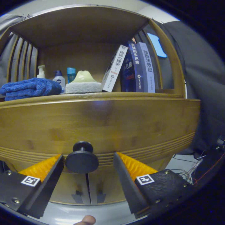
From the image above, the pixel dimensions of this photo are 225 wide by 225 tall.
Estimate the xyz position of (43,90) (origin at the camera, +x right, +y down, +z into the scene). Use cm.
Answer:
(-16.4, -6.6, 20.4)

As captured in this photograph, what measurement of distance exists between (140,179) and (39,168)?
0.356 ft

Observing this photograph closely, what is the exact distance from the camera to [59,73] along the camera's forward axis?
398mm

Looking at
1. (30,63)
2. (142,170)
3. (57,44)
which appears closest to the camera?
(142,170)

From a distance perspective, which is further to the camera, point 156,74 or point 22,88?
point 156,74

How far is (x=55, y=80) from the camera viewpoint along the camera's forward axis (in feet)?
1.296

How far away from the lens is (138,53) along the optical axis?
13.53 inches

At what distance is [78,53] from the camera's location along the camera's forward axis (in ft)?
1.516

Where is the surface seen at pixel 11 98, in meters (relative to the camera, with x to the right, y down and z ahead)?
(-0.268, -0.050, 0.175)

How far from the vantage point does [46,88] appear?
0.209m

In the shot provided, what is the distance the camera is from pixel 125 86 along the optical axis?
46.2cm

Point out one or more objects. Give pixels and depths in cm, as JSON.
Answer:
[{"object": "pale sponge-like block", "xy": [83, 84], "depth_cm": 17.2}, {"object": "folded blue towel", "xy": [29, 88], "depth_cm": 18.9}]

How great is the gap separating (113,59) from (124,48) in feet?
0.252

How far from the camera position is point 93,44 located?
0.470 m

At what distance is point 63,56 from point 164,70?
0.713 meters

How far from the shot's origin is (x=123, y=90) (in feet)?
1.613

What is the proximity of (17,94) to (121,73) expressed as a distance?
45.8 centimetres

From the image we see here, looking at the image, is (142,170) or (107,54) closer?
(142,170)
